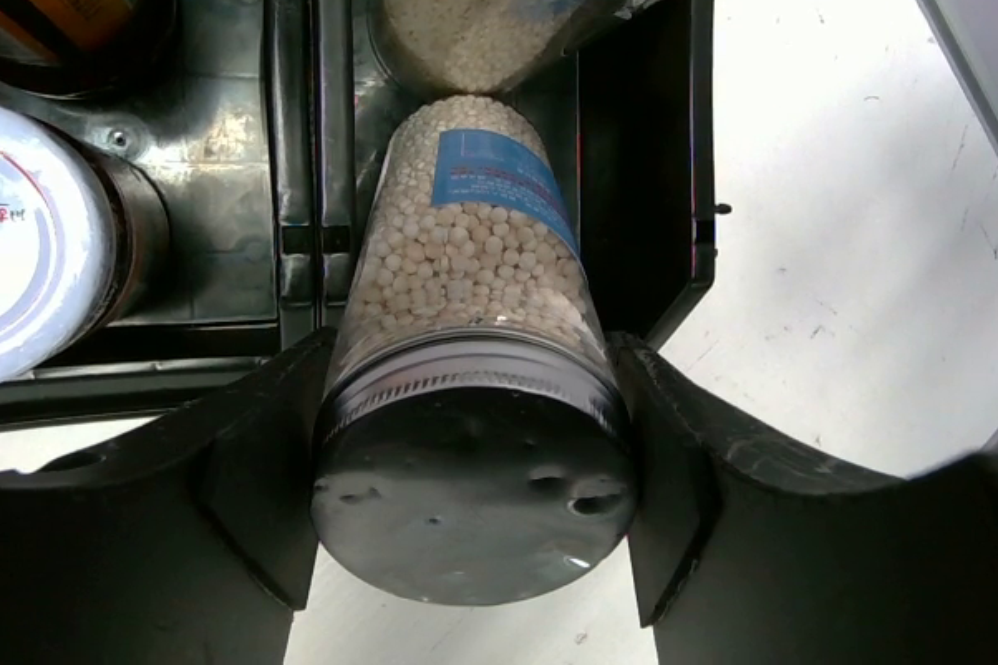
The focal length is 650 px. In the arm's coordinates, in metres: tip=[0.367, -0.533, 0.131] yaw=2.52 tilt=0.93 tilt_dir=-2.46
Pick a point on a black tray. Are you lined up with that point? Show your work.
Black tray: pixel (218, 186)
Going straight down, the gripper lands at: (478, 346)
Gap right in the picture ≈ -0.064 m
Gap up in the picture ≈ 0.046 m
Picture right, in the arm's axes = (cos(yaw), sin(yaw)) = (cos(2.52), sin(2.52)) = (-0.813, 0.582)
Picture up, in the arm's axes = (-sin(yaw), cos(yaw)) = (-0.582, -0.813)
Move = gap right × picture right + gap up × picture up = -0.064 × (-0.813, 0.582) + 0.046 × (-0.582, -0.813) = (0.025, -0.075) m
Goal = tip + move = (0.367, -0.533) + (0.025, -0.075) = (0.392, -0.608) m
Length of the move = √(0.025² + (-0.075)²) = 0.079 m
Lined up (within 0.02 m)? 0.079 ≥ 0.02, so no
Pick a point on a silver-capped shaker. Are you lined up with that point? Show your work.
Silver-capped shaker: pixel (473, 269)
Going straight down, the gripper lands at: (478, 346)
Gap right in the picture ≈ -0.010 m
Gap up in the picture ≈ 0.017 m
Picture right, in the arm's axes = (cos(yaw), sin(yaw)) = (cos(2.52), sin(2.52)) = (-0.813, 0.582)
Picture up, in the arm's axes = (-sin(yaw), cos(yaw)) = (-0.582, -0.813)
Move = gap right × picture right + gap up × picture up = -0.010 × (-0.813, 0.582) + 0.017 × (-0.582, -0.813) = (-0.002, -0.020) m
Goal = tip + move = (0.367, -0.533) + (-0.002, -0.020) = (0.365, -0.553) m
Length of the move = √((-0.002)² + (-0.020)²) = 0.02010 m
Lined up (within 0.02 m)? 0.02010 ≥ 0.02, so no
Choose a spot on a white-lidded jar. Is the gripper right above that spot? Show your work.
White-lidded jar: pixel (33, 259)
Going straight down, the gripper lands at: (478, 346)
Gap right in the picture ≈ -0.091 m
Gap up in the picture ≈ 0.019 m
Picture right, in the arm's axes = (cos(yaw), sin(yaw)) = (cos(2.52), sin(2.52)) = (-0.813, 0.582)
Picture up, in the arm's axes = (-sin(yaw), cos(yaw)) = (-0.582, -0.813)
Move = gap right × picture right + gap up × picture up = -0.091 × (-0.813, 0.582) + 0.019 × (-0.582, -0.813) = (0.063, -0.068) m
Goal = tip + move = (0.367, -0.533) + (0.063, -0.068) = (0.430, -0.601) m
Length of the move = √(0.063² + (-0.068)²) = 0.093 m
Lined up (within 0.02 m)? 0.093 ≥ 0.02, so no
